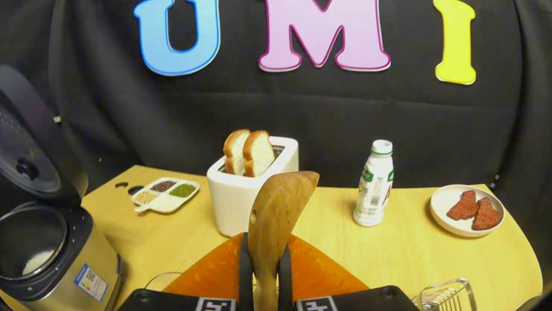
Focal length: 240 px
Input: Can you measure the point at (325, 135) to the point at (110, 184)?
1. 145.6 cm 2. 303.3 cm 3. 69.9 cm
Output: 3. 69.9 cm
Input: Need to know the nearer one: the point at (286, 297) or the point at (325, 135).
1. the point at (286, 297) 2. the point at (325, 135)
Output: 1. the point at (286, 297)
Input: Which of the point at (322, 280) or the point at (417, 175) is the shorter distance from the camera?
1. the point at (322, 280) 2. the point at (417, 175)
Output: 1. the point at (322, 280)
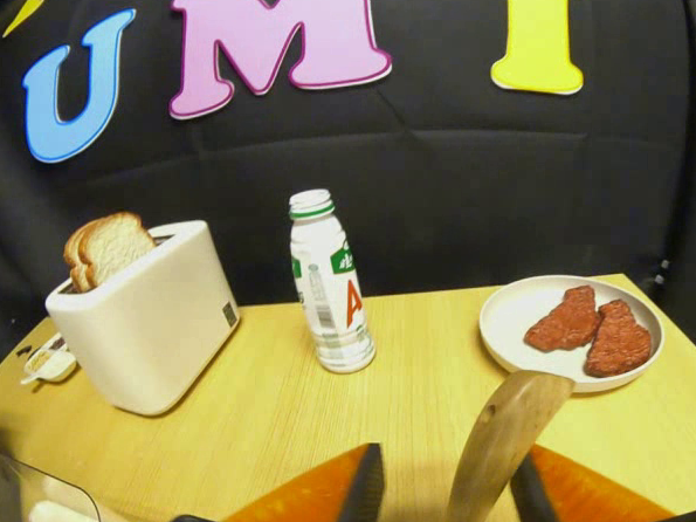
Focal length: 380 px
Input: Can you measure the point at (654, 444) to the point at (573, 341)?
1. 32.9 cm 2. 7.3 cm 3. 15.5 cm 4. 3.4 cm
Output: 3. 15.5 cm
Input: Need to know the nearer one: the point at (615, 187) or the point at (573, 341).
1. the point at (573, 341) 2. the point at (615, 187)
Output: 1. the point at (573, 341)
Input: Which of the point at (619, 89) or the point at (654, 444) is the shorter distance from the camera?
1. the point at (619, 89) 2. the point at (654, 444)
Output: 2. the point at (654, 444)
